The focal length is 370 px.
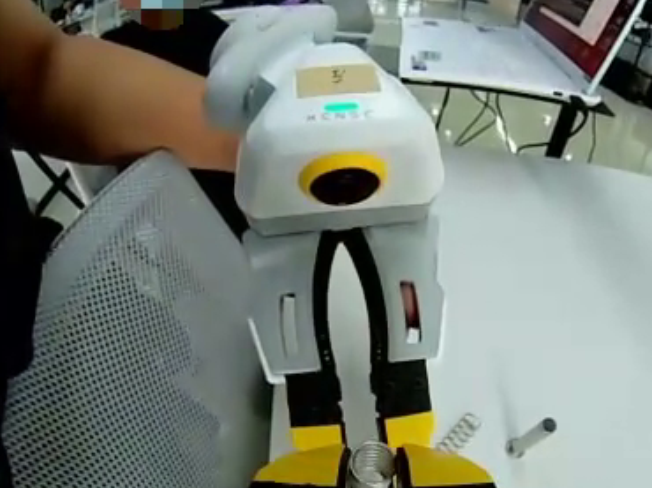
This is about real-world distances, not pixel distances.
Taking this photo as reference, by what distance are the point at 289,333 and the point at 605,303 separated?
35.9 cm

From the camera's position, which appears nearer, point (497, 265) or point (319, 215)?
point (319, 215)

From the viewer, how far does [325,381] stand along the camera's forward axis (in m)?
0.14

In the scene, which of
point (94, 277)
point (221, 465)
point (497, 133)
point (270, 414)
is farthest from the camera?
point (497, 133)

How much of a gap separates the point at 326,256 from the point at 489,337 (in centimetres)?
21.3

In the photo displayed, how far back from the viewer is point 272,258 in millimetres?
154

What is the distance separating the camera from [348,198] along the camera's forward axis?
12.3 centimetres

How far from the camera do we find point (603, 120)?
9.108 ft

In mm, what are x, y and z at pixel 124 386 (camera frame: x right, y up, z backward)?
(-116, -76, -178)

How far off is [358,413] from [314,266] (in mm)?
159

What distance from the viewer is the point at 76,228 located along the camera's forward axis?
17.3cm

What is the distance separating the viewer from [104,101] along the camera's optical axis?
0.686 ft

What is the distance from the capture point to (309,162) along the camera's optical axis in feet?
0.35

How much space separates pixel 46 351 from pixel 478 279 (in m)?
0.36

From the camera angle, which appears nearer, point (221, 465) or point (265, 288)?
point (265, 288)

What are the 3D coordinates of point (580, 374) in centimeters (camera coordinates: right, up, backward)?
(22.8, -11.2, -26.3)

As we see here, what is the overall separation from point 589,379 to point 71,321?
15.44 inches

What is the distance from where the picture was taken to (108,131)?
220mm

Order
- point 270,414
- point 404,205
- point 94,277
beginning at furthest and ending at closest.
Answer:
point 270,414
point 94,277
point 404,205

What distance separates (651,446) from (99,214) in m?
0.46

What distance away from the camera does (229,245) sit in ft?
0.96

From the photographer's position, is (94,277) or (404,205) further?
(94,277)

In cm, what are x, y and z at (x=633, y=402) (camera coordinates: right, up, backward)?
(28.3, -13.9, -23.4)
